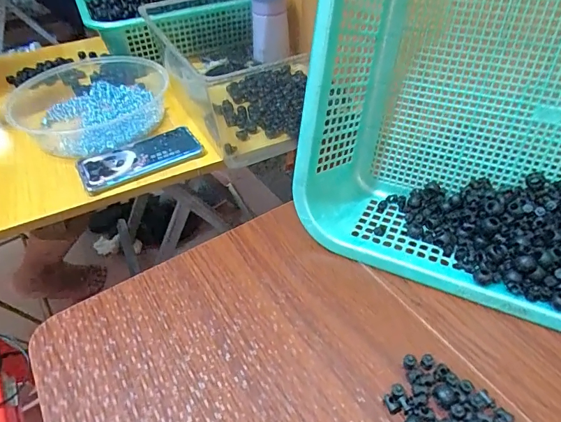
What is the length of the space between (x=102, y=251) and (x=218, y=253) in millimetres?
903

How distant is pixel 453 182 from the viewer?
42.7 centimetres

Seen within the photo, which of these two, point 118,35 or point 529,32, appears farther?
point 118,35

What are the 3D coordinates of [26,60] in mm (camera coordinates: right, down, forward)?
(-587, -348, 935)

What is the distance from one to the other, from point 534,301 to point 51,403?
39.5cm

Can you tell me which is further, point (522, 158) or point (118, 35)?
point (118, 35)

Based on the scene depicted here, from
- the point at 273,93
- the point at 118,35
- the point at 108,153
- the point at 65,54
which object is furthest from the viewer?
the point at 65,54

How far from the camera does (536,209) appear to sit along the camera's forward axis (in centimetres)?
38.1

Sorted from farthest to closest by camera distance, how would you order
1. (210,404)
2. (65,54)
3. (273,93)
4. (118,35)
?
(65,54), (118,35), (273,93), (210,404)

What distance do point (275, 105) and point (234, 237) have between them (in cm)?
33.7

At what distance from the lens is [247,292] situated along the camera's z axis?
0.374 meters

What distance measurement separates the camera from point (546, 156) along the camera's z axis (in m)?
0.383

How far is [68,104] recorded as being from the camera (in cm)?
73.7

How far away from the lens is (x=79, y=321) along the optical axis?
363 mm

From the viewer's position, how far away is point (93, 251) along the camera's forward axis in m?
1.178

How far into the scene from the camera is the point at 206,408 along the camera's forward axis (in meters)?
0.301

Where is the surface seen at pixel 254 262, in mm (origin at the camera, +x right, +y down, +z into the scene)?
(-26, 50, 398)

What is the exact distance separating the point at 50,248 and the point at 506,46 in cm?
96.1

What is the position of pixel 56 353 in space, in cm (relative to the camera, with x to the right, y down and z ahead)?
(-18.9, 12.0, 34.1)

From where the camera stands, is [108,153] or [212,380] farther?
[108,153]

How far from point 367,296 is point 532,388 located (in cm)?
13.8

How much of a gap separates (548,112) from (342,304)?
0.852 ft

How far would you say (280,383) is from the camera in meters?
0.313
